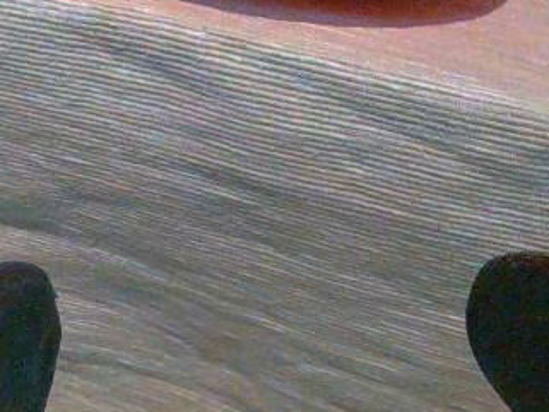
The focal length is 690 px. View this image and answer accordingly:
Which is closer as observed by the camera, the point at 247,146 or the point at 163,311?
the point at 247,146

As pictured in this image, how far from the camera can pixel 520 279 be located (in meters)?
0.09

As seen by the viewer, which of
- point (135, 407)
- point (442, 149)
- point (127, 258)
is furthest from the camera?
point (135, 407)

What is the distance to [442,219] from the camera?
157mm

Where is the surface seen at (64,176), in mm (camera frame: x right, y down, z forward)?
(-56, -8, 178)

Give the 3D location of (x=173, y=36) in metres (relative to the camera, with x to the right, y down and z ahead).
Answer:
(-0.023, -0.038, 0.154)

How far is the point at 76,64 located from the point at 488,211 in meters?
0.10

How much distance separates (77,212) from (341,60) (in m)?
0.08

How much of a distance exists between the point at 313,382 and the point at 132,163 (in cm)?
8.1

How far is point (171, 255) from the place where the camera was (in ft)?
0.60

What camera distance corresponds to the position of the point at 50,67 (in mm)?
163

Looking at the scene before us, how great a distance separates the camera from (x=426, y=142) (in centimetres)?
15.1

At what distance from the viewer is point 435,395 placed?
0.18m

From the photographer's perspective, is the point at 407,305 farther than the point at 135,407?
No

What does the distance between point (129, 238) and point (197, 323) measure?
3.3 centimetres

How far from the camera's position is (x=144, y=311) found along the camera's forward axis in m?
0.20

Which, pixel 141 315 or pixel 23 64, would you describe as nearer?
pixel 23 64

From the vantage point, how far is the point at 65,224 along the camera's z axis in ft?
0.62

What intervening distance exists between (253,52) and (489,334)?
8.1cm

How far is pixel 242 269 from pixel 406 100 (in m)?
0.06

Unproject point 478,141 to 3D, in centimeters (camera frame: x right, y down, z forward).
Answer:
(4.2, -1.3, 14.7)

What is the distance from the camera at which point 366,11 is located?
7.24 inches

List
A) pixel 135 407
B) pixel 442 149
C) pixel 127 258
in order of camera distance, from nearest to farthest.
pixel 442 149 → pixel 127 258 → pixel 135 407
